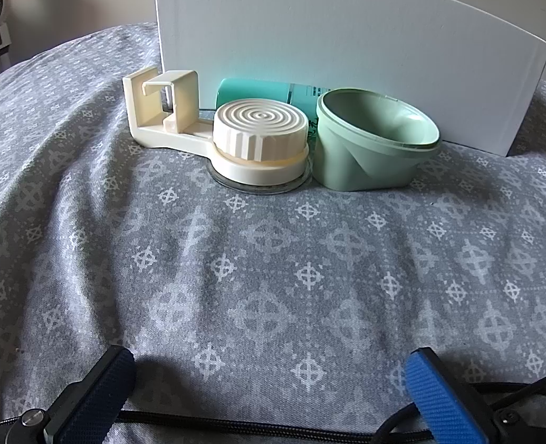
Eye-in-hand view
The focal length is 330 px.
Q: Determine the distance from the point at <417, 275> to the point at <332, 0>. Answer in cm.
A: 17.0
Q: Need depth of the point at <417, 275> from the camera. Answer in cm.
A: 14.4
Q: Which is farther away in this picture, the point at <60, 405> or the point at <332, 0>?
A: point at <332, 0>
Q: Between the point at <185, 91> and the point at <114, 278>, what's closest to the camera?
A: point at <114, 278>
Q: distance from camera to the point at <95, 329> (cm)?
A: 11.5
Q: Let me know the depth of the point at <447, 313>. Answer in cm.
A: 13.0
